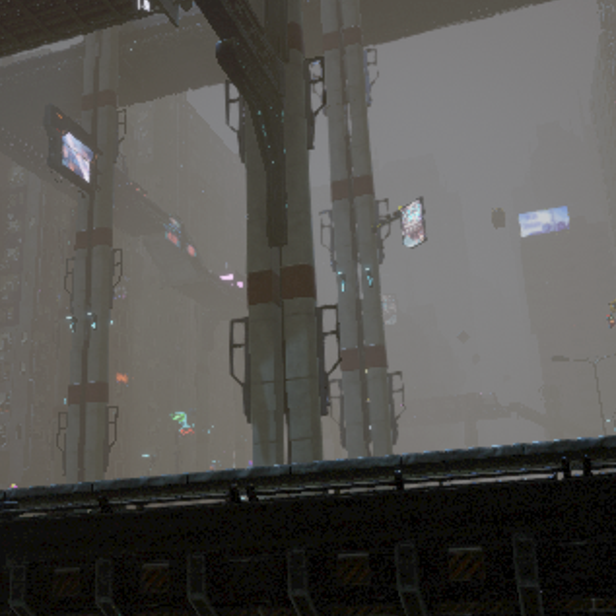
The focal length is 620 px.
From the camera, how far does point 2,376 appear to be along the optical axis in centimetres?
6211

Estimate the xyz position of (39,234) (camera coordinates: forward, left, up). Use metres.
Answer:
(66.10, 26.36, 6.94)

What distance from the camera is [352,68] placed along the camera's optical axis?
3456cm

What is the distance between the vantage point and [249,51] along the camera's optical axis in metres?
19.3

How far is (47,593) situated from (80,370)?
27935mm

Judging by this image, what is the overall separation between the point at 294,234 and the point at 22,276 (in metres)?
52.3

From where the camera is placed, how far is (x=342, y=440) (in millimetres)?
29028

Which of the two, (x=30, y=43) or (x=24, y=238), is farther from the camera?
(x=24, y=238)

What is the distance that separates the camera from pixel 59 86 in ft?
151

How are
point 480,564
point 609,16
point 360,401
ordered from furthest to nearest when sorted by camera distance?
1. point 609,16
2. point 360,401
3. point 480,564

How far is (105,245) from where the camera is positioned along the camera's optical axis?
3696cm

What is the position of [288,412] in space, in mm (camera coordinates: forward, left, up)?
(19097, 513, -3316)

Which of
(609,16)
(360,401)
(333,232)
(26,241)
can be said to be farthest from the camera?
(609,16)

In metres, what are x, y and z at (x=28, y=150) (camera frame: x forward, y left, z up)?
(52.17, 21.41, 11.90)

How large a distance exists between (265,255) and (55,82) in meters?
32.6

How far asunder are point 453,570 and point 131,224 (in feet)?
207

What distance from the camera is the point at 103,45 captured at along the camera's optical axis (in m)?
41.5

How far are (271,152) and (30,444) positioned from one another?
159 ft

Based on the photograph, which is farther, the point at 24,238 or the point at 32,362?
the point at 24,238

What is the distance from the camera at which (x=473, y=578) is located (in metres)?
6.64

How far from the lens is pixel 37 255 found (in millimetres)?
65261

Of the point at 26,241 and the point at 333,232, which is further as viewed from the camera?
the point at 26,241

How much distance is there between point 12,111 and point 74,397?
25.0 meters
